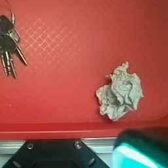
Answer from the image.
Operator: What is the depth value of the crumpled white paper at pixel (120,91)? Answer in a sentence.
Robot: Relative to the camera, the crumpled white paper at pixel (120,91) sits at a depth of 0.284 metres.
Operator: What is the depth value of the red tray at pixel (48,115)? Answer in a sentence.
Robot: Relative to the camera, the red tray at pixel (48,115) sits at a depth of 0.276 metres.
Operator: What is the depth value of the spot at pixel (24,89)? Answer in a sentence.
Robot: Relative to the camera, the spot at pixel (24,89) sits at a depth of 0.271 metres.
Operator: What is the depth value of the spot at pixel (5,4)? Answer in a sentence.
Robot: Relative to the camera, the spot at pixel (5,4) sits at a depth of 0.271 metres.
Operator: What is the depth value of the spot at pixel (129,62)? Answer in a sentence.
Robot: Relative to the camera, the spot at pixel (129,62) sits at a depth of 0.305 metres.
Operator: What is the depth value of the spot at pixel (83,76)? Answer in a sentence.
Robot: Relative to the camera, the spot at pixel (83,76) sits at a depth of 0.290 metres.
